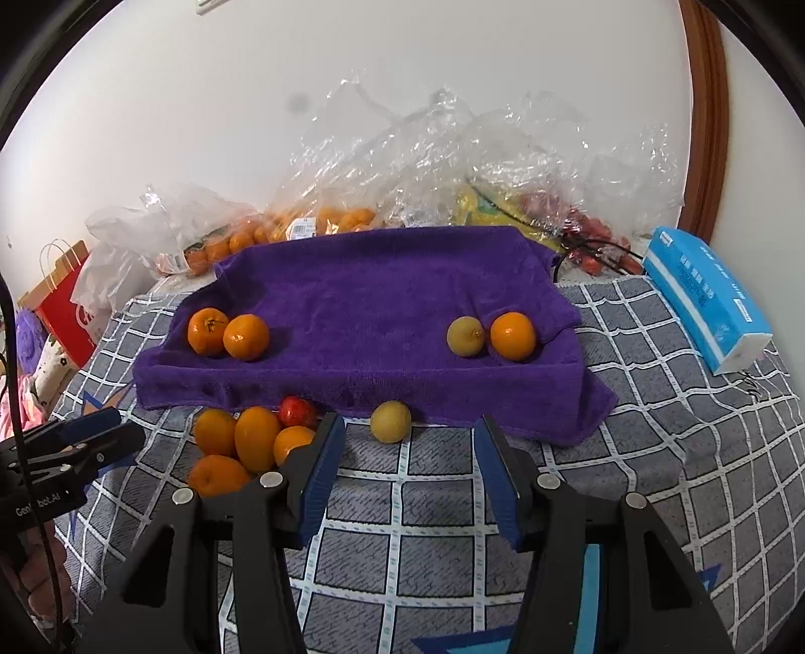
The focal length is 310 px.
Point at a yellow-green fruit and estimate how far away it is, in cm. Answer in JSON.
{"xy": [465, 335], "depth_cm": 21.0}
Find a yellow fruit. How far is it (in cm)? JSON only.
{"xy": [390, 421], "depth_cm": 17.3}
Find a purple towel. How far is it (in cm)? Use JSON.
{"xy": [378, 312], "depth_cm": 27.0}
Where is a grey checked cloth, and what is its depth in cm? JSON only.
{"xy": [654, 402], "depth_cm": 17.1}
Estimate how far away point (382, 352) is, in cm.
23.3
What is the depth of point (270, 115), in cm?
34.7
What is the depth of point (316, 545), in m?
0.13
